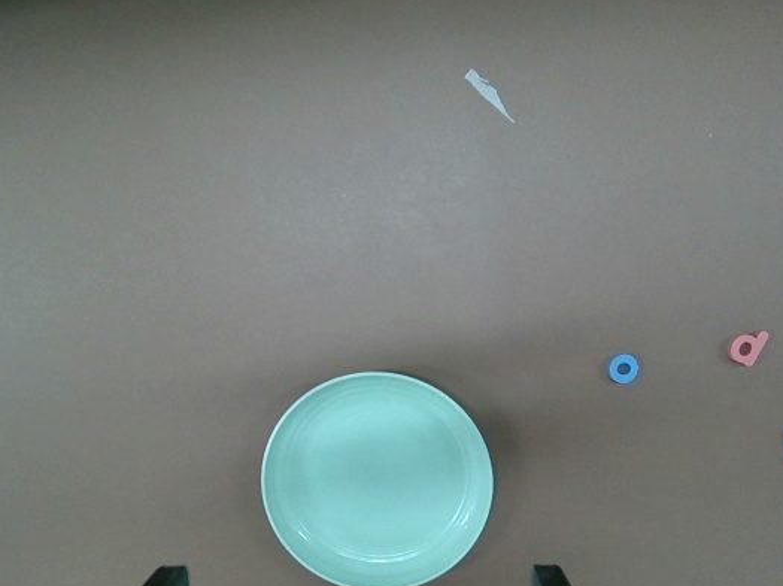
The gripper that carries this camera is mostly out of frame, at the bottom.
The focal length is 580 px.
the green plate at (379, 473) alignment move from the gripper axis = left 0.007 meters, then down 0.069 meters
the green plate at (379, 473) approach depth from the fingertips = 0.343 meters
